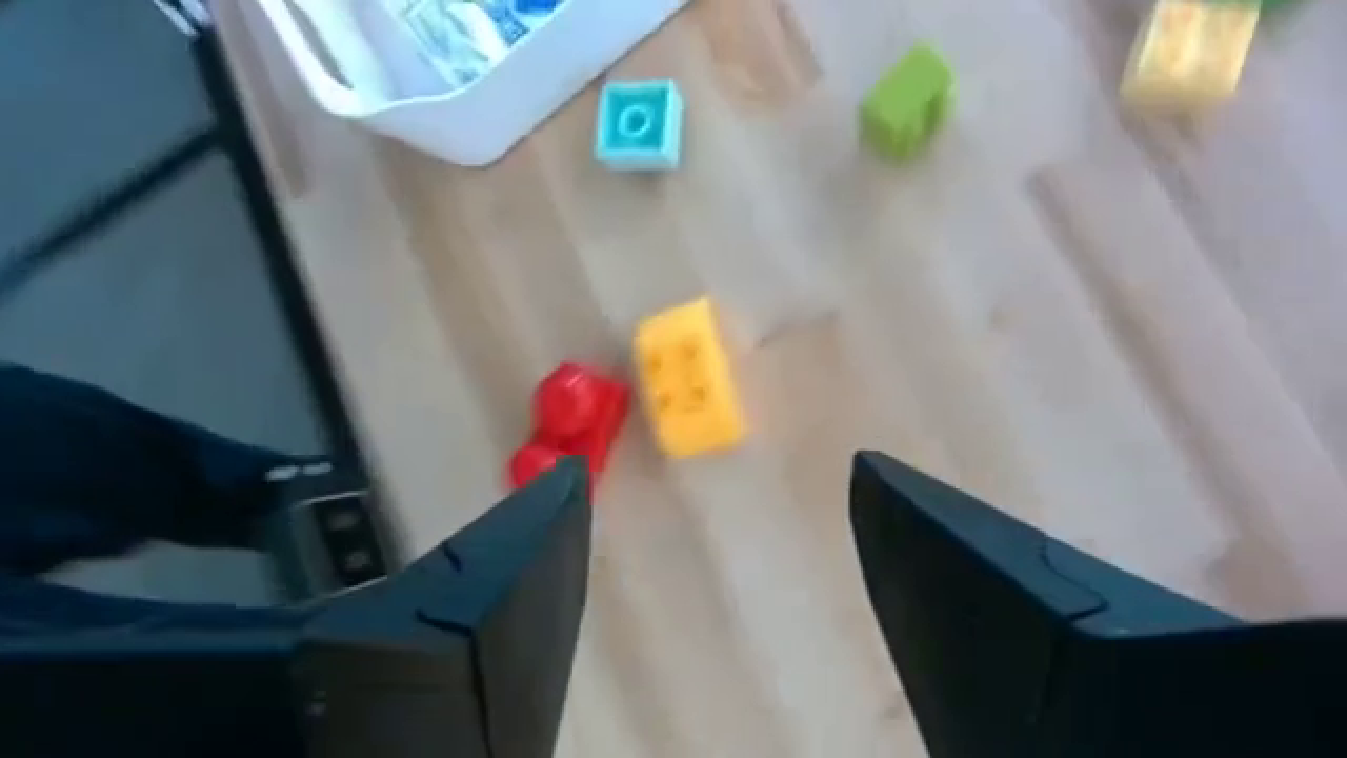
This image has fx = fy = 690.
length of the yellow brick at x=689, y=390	61 millimeters.
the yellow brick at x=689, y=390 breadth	37 millimeters.
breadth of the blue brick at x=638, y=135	35 millimeters.
